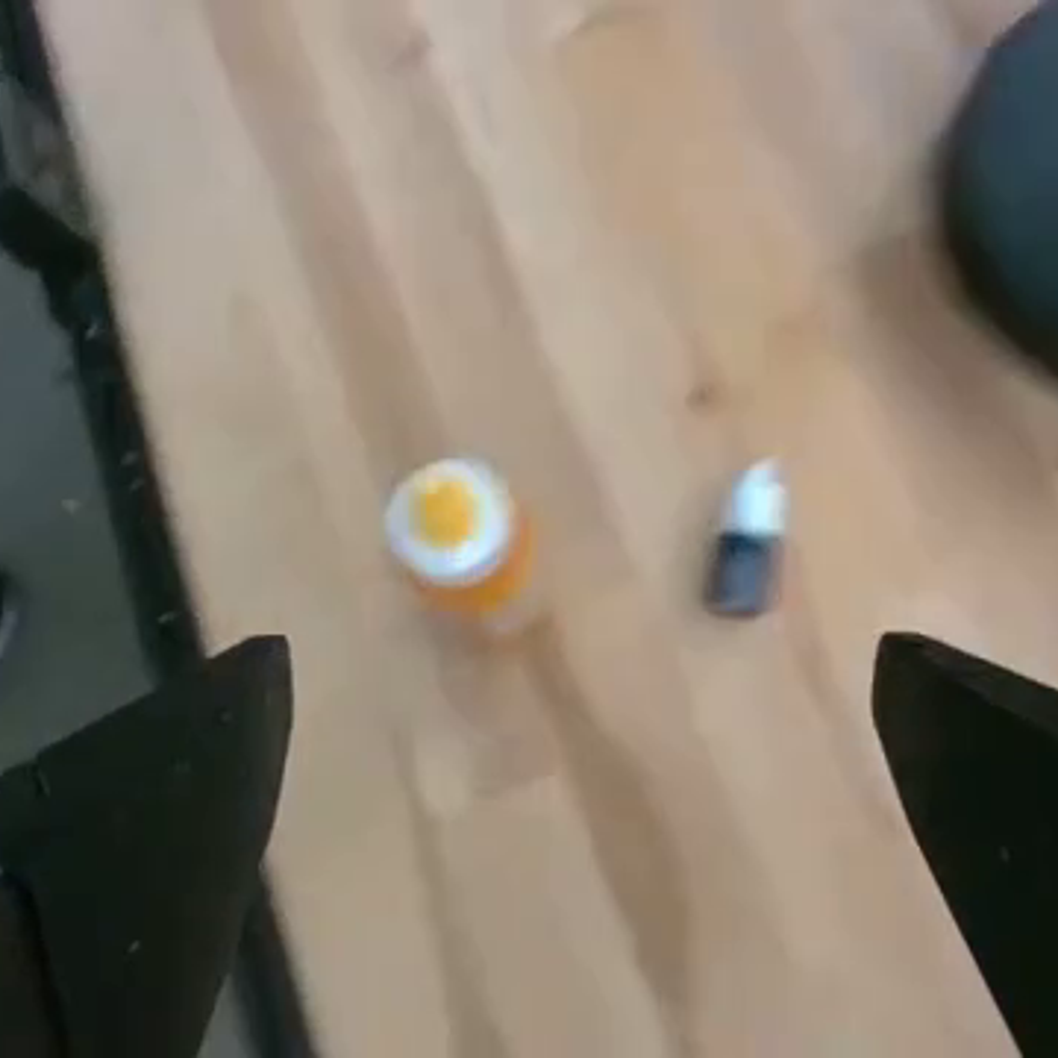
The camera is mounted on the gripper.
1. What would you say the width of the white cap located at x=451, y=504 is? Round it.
3 cm
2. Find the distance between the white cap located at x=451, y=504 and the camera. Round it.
21 cm
